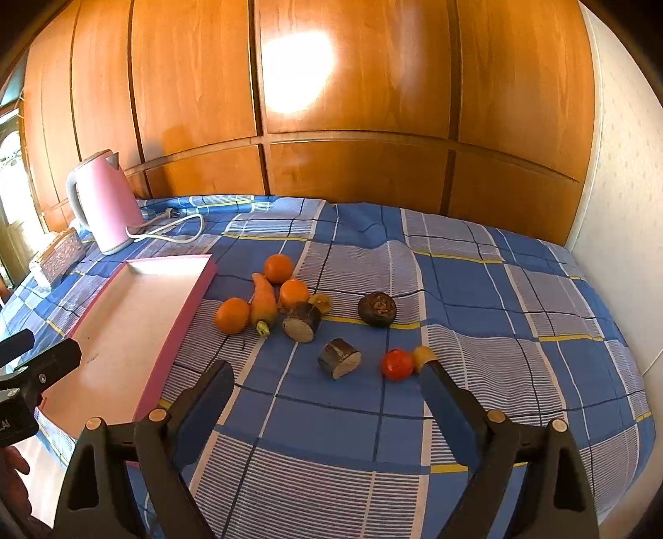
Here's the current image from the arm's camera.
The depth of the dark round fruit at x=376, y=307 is twenty-seven centimetres.
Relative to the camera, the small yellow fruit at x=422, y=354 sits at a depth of twenty-two centimetres.
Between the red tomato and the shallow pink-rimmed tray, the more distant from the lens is the shallow pink-rimmed tray.
